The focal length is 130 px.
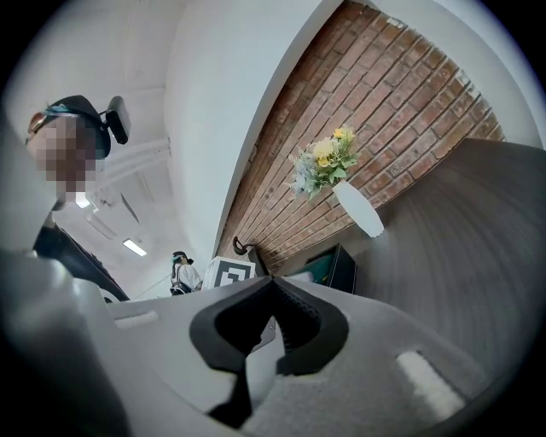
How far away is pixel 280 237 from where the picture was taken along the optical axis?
957 millimetres

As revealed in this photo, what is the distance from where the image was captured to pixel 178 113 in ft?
2.818

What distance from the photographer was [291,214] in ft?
2.589

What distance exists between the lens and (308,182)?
37.5 cm

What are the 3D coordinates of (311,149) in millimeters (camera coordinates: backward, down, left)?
(-354, -199, -114)

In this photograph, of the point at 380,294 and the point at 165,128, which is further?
the point at 165,128

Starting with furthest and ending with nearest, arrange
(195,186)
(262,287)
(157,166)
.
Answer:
(157,166), (195,186), (262,287)

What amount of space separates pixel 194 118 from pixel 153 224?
3167 mm

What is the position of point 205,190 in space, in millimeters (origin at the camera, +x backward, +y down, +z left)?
(-1120, -238, 643)

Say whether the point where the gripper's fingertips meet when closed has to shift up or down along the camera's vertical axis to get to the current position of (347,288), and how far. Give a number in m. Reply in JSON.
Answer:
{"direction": "down", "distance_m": 0.108}

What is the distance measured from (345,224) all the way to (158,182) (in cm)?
289.4

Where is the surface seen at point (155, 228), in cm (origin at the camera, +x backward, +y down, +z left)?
(-268.2, 32.1, 308.6)

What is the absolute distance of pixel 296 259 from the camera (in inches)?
31.70

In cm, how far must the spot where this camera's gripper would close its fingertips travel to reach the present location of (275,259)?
109.9

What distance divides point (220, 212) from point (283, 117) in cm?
88.6

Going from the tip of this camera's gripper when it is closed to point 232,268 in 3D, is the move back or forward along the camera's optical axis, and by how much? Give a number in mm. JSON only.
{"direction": "forward", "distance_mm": 79}

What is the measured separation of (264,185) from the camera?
818 mm

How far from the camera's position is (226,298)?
0.229ft

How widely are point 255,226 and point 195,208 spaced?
1031mm

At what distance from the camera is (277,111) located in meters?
0.530

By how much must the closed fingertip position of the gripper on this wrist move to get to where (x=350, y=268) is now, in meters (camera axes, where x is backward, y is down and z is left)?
(-0.182, 0.080, -0.202)

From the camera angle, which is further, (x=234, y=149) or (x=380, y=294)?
(x=234, y=149)

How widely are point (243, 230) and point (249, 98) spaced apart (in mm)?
1067

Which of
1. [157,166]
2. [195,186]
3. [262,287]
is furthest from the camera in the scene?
[157,166]

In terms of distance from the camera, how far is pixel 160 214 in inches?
98.80

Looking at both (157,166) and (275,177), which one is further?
(157,166)

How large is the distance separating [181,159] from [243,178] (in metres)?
0.961
